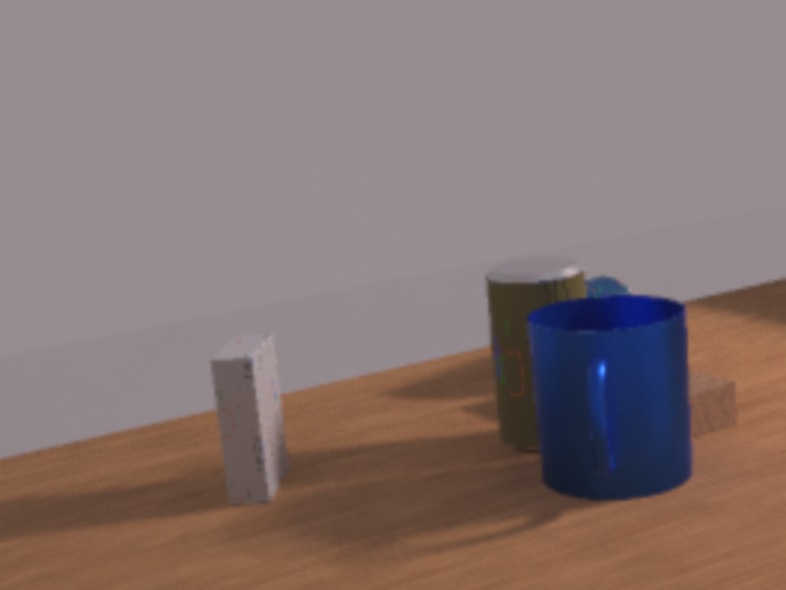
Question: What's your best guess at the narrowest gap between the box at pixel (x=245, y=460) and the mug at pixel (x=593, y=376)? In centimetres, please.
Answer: 17cm

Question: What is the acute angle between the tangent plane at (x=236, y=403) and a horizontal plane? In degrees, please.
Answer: 90°

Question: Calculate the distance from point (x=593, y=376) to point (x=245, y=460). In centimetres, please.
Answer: 23cm

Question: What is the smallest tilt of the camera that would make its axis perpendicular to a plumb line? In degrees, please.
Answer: 11°

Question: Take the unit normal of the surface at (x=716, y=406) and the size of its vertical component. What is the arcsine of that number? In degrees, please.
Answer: 1°

